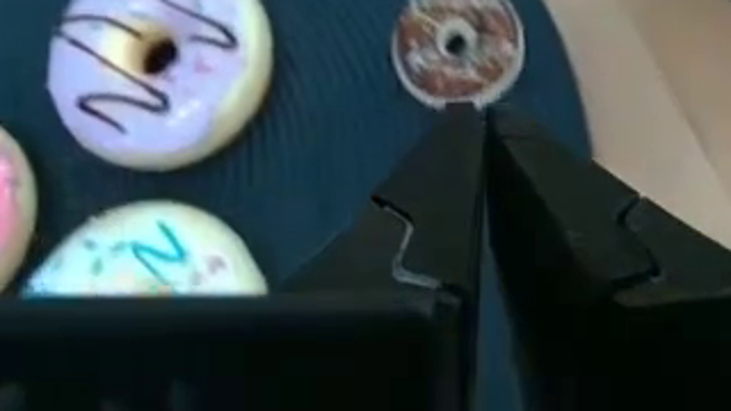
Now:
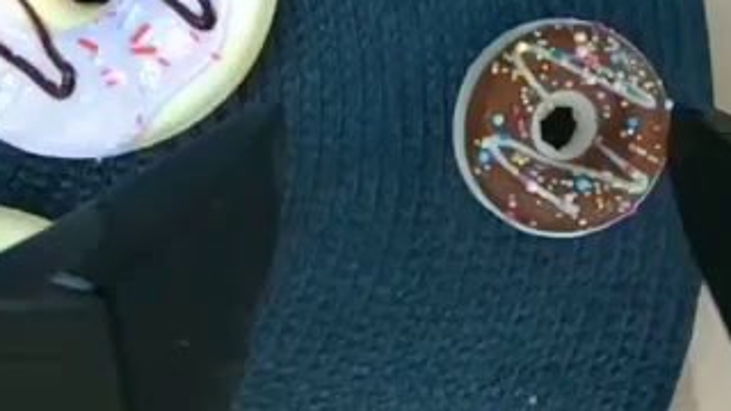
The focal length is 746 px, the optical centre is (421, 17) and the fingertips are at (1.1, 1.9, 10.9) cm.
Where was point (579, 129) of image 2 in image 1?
[466, 41]
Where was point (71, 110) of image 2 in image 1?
[170, 116]
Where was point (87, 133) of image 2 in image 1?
[182, 125]
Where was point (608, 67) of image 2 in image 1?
out of view
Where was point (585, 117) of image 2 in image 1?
[467, 31]
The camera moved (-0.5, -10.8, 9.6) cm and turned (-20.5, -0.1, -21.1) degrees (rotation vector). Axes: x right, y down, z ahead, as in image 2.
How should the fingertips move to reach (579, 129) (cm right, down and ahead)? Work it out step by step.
Same point in image 1: (466, 41)
Lens distortion: small
Corrected for the turn = (466, 41) rotated by (20.5, 0.1, 21.1) degrees = (508, -212)
Parallax in y = -212 - 129 = -341 px
Pixels from centre = -212 - 17 = -229 px
Depth = (focal length · move down - pixels from centre · move ahead) / parallax = (746 · (-10.8) - (-229) · 9.6) / (-341) = (-8056.8 - (-2198.4)) / (-341) = -5858.4 / (-341) = 17.2 cm
Right of the camera = (x - centre x) · depth / focal length = (579 - 421) · 17.2 / 746 = 3.6 cm
Down from the camera = (y - centre y) · depth / focal length = (129 - 17) · 17.2 / 746 = 2.6 cm
From the fingertips = (right, down, depth) - fingertips = (3.6, 2.6, 17.2) - (1.1, 1.9, 10.9) = (2.5, 0.7, 6.3) cm
Between the fingers? no
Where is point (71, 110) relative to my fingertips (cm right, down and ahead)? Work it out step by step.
Same point in image 1: (170, 116)
Lens distortion: small
Corrected for the turn = (170, 116) rotated by (20.5, 0.1, 21.1) degrees = (192, -251)
Parallax in y = -251 - 110 = -361 px
Pixels from centre = -251 - 17 = -268 px
Depth = (focal length · move down - pixels from centre · move ahead) / parallax = (746 · (-10.8) - (-268) · 9.6) / (-361) = (-8056.8 - (-2572.8)) / (-361) = -5484 / (-361) = 15.2 cm
Right of the camera = (x - centre x) · depth / focal length = (71 - 421) · 15.2 / 746 = -7.1 cm
Down from the camera = (y - centre y) · depth / focal length = (110 - 17) · 15.2 / 746 = 1.9 cm
From the fingertips = (right, down, depth) - fingertips = (-7.1, 1.9, 15.2) - (1.1, 1.9, 10.9) = (-8.2, 0.0, 4.3) cm
Between the fingers? no
